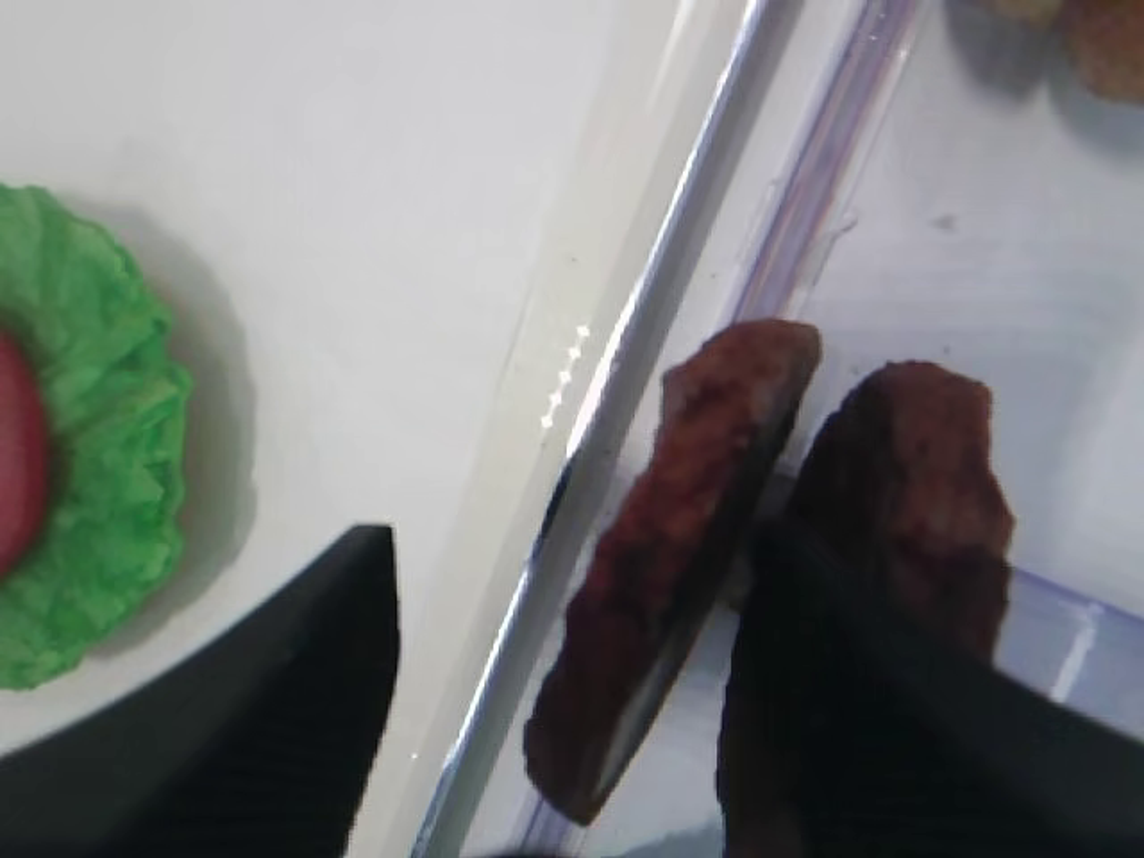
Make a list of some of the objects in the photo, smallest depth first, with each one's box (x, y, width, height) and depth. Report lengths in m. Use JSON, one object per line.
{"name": "brown meat piece", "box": [524, 320, 296, 504], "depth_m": 0.116}
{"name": "brown meat piece", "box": [788, 363, 226, 297], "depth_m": 0.118}
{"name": "red tomato slice", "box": [0, 334, 48, 242], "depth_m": 0.192}
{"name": "clear plastic container", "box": [422, 0, 722, 856], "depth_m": 0.194}
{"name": "green lettuce leaf", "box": [0, 186, 191, 502], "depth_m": 0.197}

